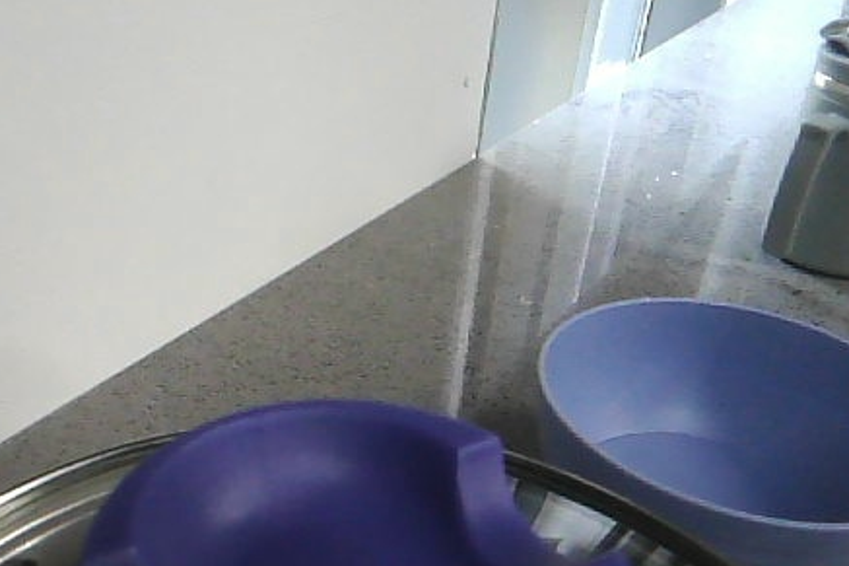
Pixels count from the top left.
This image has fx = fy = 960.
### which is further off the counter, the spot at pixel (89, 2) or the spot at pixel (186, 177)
The spot at pixel (89, 2) is higher.

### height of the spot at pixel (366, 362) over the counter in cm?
Its height is 0.0 cm.

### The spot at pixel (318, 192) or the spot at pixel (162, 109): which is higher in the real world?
It's the spot at pixel (162, 109).

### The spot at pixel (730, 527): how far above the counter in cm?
It's 6.0 cm up.

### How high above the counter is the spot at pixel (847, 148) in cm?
Its height is 8.4 cm.

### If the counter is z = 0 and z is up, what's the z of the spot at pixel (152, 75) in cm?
It's 14.1 cm up.

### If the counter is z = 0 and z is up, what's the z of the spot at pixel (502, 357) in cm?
Its height is 0.0 cm.

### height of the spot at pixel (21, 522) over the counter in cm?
Its height is 15.0 cm.

